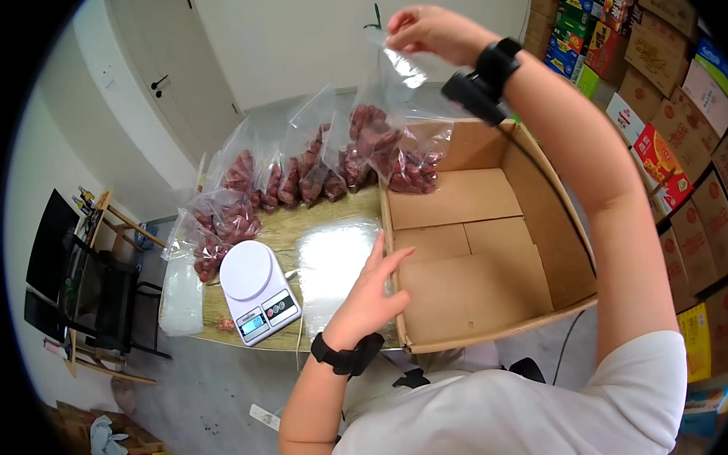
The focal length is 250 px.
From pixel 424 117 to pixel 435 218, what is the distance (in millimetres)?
219

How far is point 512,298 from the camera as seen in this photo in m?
0.41

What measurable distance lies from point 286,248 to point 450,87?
0.47 m

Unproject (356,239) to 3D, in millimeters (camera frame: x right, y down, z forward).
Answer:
(-14, 25, 509)

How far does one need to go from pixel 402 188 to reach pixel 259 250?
0.35 metres

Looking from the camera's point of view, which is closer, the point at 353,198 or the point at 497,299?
the point at 497,299

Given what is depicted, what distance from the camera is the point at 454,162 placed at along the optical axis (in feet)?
1.86

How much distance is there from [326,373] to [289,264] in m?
0.31

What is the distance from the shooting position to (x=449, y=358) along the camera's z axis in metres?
0.52

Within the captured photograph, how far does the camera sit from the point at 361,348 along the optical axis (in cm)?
31.2

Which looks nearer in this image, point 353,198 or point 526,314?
point 526,314

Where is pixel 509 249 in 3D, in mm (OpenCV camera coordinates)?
(307, 44, 467)

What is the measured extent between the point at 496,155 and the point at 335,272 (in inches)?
18.73

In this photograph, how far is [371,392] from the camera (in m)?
0.52

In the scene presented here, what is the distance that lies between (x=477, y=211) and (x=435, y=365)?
39.3 centimetres

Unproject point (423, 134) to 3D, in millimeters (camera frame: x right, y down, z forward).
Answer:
(122, -196, 493)

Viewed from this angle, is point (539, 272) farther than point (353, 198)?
No

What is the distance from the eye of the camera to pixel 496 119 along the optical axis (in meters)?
0.22

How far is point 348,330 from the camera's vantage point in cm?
27.3

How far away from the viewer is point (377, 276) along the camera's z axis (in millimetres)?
303

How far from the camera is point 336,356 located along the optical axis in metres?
0.27
